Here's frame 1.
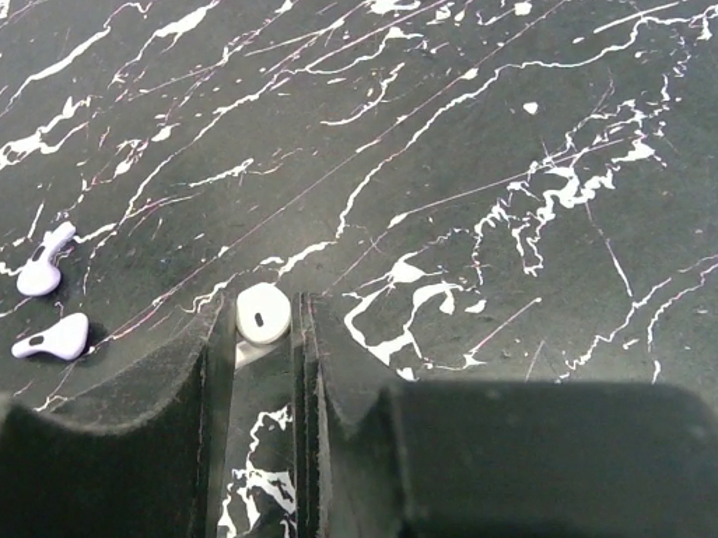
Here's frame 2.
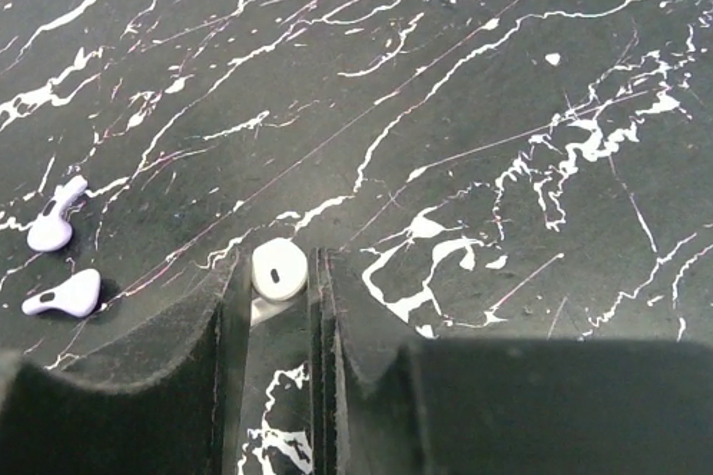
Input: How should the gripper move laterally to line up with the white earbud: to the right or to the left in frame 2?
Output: left
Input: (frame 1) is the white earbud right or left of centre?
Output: left
